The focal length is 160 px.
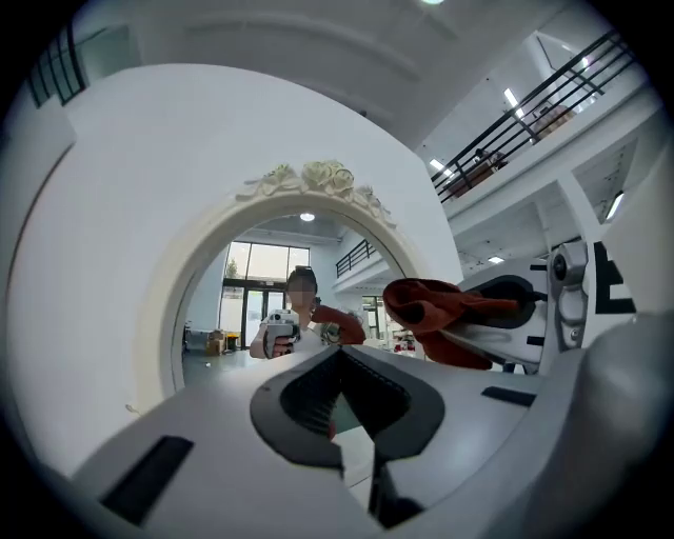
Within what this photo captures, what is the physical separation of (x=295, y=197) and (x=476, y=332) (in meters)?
0.274

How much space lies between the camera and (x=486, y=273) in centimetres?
11.9

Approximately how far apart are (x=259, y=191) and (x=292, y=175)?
0.200 feet

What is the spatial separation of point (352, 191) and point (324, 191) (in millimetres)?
52

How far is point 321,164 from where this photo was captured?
0.824 feet

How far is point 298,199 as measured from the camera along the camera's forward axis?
0.235 meters

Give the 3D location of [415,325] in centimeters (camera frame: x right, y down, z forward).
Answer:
(5.5, 4.1, 10.3)

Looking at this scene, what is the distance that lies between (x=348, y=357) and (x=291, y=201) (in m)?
0.226

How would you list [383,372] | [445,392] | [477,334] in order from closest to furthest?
1. [445,392]
2. [383,372]
3. [477,334]

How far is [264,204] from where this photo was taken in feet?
0.696

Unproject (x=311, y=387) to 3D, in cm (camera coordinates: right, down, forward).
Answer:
(-1.4, 6.2, 7.0)

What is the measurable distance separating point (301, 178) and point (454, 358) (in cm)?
30.3

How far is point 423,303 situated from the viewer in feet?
0.332

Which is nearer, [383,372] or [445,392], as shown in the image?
[445,392]

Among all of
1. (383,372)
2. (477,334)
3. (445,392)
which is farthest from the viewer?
(477,334)

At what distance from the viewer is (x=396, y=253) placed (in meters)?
0.298

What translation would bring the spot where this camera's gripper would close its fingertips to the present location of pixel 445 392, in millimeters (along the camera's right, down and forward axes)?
(31, -8, -68)

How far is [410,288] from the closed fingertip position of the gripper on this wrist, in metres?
0.065

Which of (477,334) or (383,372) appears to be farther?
(477,334)

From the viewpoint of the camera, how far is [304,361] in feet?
0.276

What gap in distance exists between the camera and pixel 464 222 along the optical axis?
2.127 m

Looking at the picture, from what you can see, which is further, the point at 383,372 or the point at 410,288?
the point at 410,288

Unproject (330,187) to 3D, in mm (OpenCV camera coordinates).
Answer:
(-14, -137, 255)

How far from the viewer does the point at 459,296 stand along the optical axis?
103mm

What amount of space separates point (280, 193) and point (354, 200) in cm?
12.6
